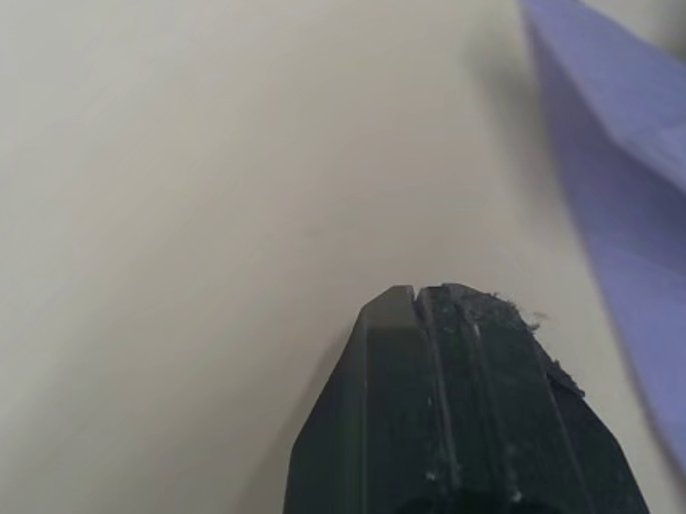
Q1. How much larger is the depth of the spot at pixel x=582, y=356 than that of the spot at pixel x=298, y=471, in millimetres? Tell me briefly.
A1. 25mm.

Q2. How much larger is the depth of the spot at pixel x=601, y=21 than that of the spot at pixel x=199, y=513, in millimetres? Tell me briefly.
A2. 20mm.

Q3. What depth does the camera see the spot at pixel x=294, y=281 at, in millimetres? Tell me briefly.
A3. Depth: 101mm.

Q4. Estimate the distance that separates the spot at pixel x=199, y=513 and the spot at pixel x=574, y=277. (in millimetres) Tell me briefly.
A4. Looks like 66mm.

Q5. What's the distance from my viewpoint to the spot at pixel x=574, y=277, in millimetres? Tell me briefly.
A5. It's 100mm away.

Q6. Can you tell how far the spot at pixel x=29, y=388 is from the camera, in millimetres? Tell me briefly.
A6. It's about 93mm away.

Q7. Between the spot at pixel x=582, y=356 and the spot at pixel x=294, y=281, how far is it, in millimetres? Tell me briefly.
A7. My estimate is 45mm.

